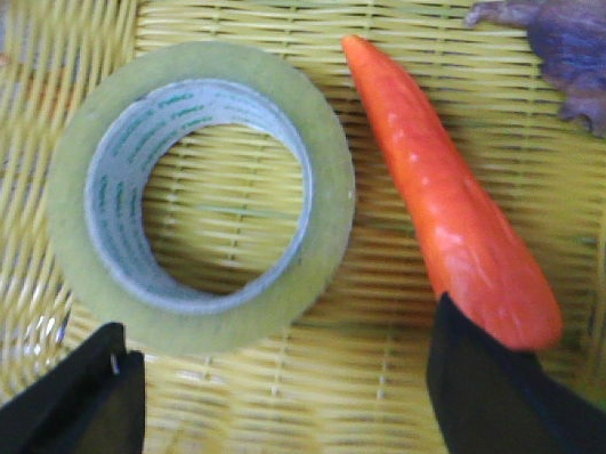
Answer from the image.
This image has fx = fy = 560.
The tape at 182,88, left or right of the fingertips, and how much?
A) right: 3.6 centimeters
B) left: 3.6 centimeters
B
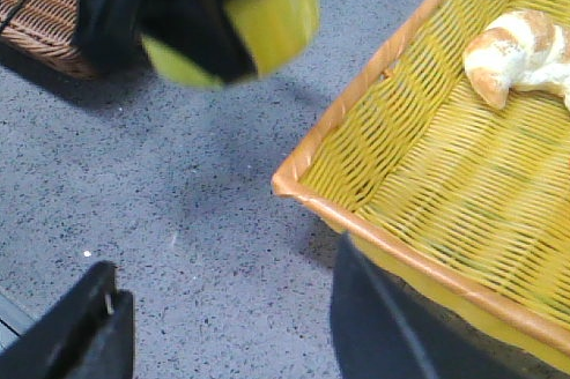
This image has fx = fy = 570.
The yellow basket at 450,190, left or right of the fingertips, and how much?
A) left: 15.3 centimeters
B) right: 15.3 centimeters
B
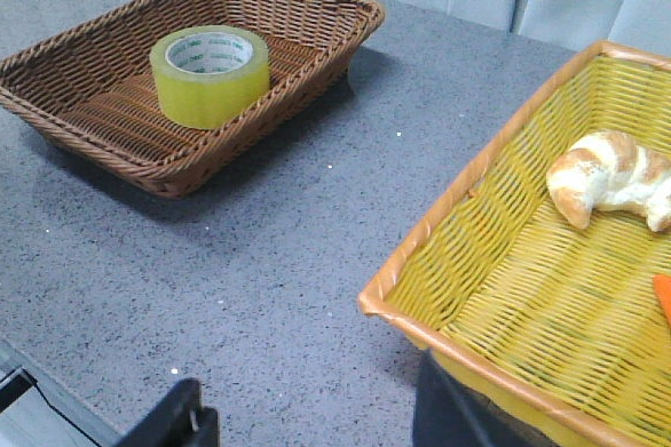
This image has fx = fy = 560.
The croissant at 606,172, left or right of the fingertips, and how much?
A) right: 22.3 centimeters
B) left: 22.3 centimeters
A
